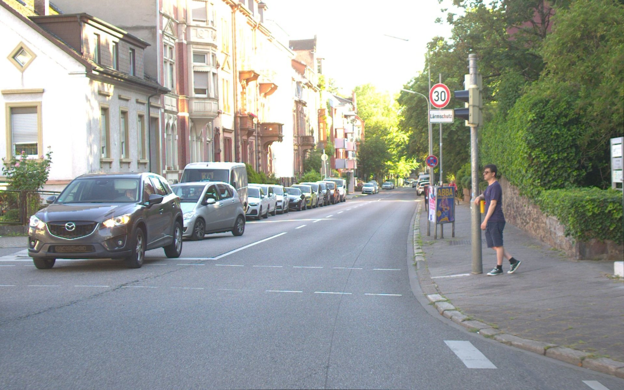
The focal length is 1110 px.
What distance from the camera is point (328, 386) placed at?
329 inches

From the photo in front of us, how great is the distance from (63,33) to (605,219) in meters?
28.7

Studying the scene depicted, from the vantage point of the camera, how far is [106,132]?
42.9 metres

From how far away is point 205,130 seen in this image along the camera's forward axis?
2358 inches

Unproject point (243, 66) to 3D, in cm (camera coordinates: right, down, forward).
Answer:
(-440, -815, 7346)

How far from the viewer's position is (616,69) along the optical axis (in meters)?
22.0

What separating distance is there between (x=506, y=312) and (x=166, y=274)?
22.7 ft

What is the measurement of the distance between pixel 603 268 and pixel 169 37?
1532 inches

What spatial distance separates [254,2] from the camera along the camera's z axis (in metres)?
79.9

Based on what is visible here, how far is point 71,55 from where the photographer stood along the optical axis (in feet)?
136

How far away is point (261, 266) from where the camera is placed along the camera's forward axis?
1958cm

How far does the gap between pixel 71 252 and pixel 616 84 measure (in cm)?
1095

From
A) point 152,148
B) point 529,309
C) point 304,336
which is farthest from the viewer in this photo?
point 152,148

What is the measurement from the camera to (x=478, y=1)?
35.5 meters

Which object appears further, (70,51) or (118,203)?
(70,51)

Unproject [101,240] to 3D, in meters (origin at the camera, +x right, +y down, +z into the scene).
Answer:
(-3.42, 0.81, 18.24)

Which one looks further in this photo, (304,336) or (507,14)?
(507,14)

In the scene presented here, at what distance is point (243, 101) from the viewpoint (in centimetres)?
7341

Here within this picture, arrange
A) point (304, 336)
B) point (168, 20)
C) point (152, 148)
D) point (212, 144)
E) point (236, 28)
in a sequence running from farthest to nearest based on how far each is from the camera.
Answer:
point (236, 28), point (212, 144), point (168, 20), point (152, 148), point (304, 336)

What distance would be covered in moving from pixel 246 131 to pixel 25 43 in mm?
32626

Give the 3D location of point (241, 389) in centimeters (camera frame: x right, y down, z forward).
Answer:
(-50, 145, 816)

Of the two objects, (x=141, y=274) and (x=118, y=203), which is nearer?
(x=141, y=274)

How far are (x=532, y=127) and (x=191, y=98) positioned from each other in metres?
36.2
